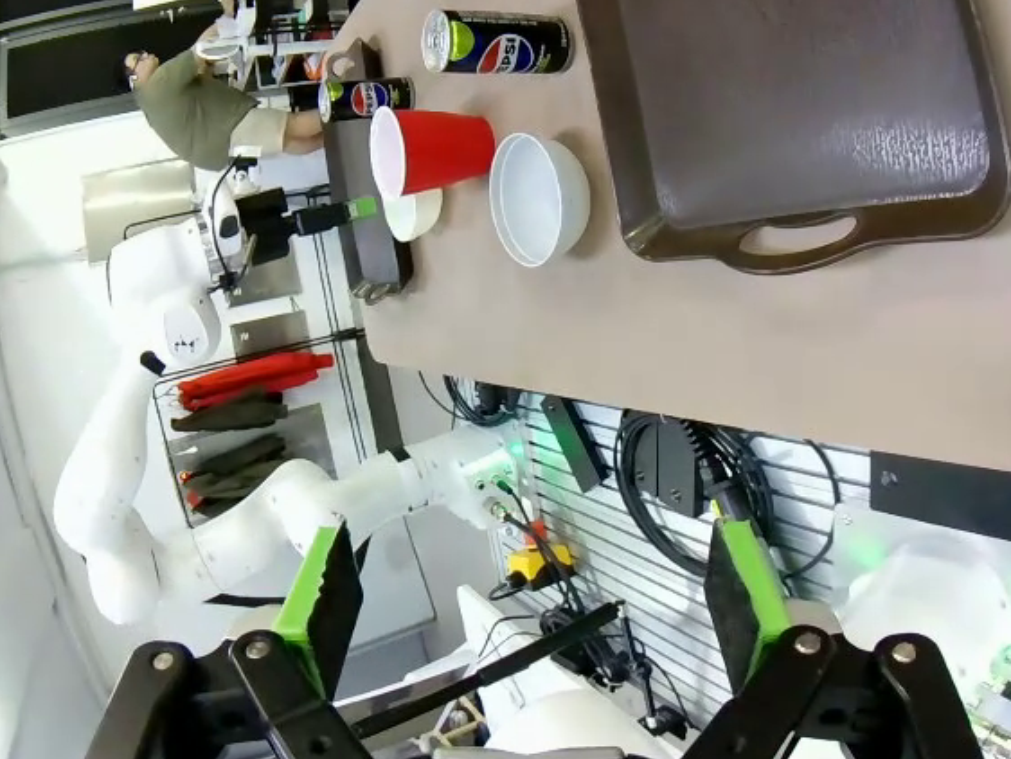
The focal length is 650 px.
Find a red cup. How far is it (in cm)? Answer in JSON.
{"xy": [425, 151], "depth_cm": 59.9}
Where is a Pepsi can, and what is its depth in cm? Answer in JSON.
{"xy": [484, 44], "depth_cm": 45.8}
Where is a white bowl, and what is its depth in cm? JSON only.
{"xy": [520, 198], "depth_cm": 58.5}
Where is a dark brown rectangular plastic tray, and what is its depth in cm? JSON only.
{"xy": [792, 63], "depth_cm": 32.8}
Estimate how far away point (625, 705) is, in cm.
92.1
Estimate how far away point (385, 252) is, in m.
0.95
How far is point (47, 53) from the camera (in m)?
2.90
